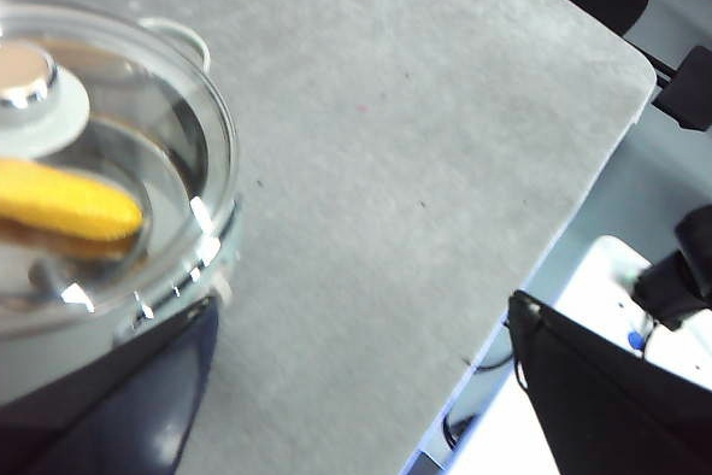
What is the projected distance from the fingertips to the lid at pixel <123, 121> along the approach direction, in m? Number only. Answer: 0.309
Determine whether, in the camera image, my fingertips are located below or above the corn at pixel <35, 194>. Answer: below
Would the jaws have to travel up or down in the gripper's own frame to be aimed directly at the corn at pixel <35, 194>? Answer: down
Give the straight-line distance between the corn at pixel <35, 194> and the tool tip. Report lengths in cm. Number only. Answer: 26.1
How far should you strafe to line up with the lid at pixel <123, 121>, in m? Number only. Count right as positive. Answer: -0.188
